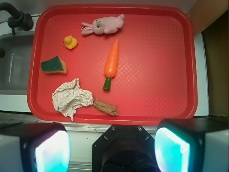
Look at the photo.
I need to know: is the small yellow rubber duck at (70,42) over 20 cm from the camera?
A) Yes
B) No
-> A
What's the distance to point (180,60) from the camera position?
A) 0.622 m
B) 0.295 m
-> B
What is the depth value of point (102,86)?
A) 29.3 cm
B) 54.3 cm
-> A
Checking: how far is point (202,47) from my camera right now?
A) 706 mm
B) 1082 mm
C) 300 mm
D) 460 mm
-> C
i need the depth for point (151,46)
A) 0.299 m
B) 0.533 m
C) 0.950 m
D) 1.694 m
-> A
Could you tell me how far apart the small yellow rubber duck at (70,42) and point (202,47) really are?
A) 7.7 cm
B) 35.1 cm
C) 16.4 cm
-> B
